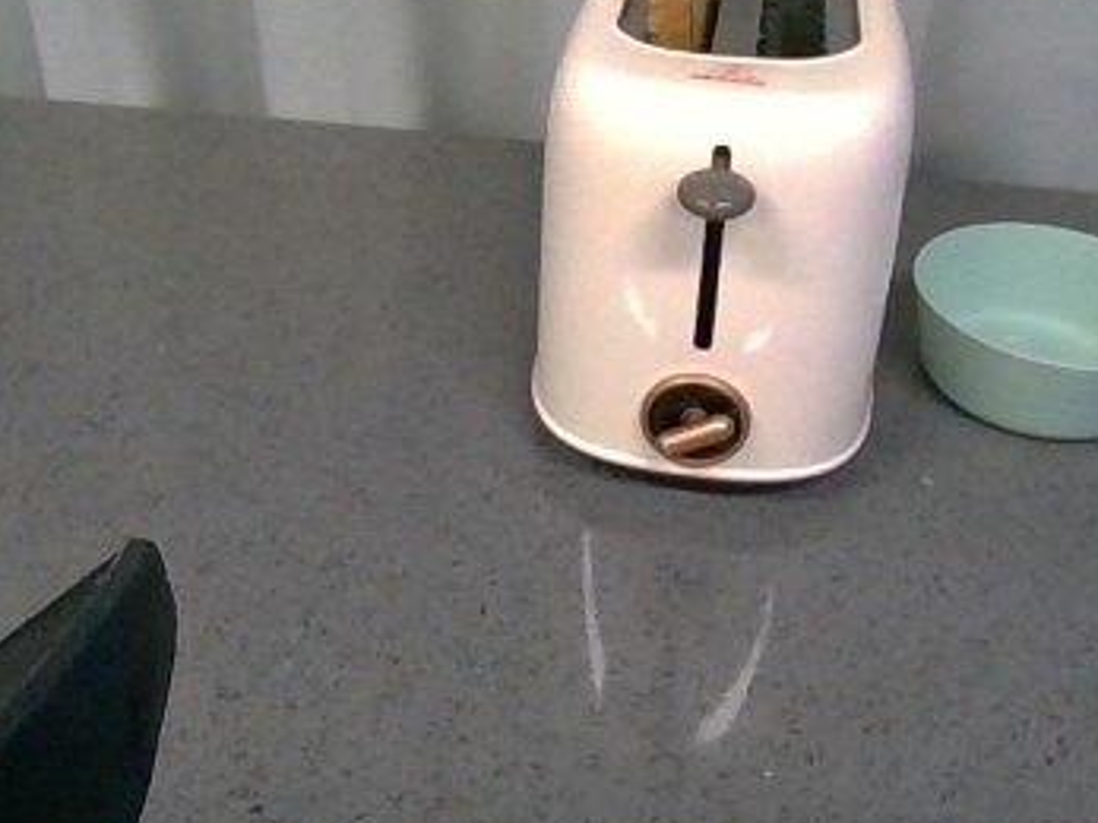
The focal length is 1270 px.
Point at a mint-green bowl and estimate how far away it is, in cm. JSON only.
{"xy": [1055, 327], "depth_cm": 58.6}
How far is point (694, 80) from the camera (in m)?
0.411
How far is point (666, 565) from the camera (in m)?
0.452
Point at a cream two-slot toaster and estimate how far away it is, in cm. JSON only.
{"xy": [726, 182], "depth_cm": 38.7}
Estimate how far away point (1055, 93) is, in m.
0.703
